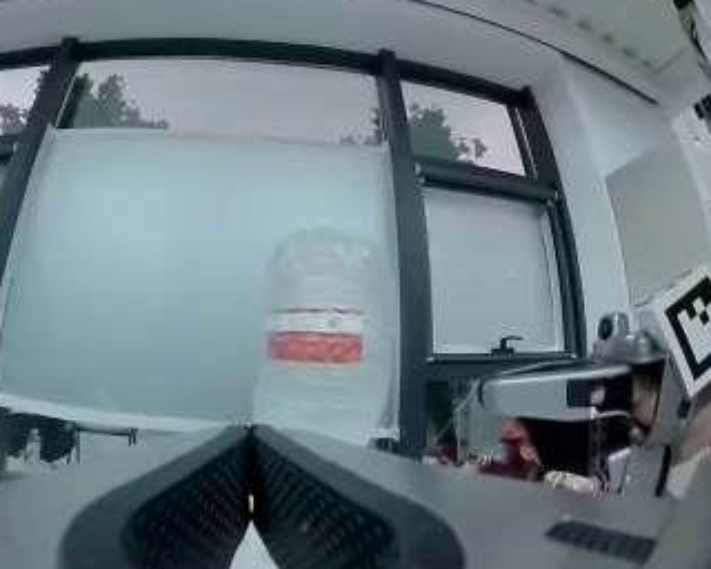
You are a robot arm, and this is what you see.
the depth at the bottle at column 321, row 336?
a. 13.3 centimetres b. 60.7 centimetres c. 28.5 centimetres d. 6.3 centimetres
b
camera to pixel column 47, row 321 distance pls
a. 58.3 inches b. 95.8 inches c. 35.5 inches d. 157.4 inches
c
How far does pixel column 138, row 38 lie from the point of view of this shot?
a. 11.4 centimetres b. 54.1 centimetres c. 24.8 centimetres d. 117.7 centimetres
d
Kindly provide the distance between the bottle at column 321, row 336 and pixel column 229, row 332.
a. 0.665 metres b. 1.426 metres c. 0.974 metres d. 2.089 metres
a
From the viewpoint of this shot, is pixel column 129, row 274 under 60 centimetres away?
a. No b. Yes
a
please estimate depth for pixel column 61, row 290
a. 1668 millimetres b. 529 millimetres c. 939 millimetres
c
